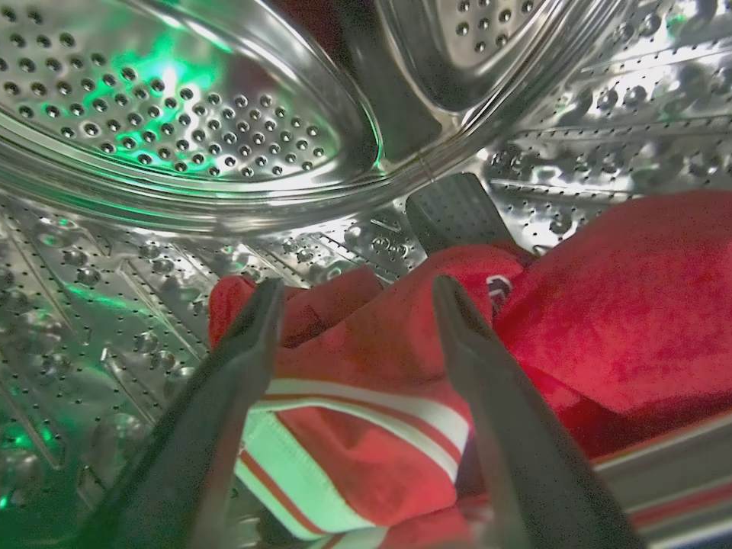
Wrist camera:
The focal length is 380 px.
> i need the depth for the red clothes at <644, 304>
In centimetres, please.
13.1cm
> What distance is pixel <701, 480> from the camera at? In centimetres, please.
10.3cm
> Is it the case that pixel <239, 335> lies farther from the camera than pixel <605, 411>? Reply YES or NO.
NO
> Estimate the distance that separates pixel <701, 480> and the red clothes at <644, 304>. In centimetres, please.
5.6cm
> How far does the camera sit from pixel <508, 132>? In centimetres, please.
32.2cm
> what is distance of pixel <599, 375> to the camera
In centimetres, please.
13.3cm
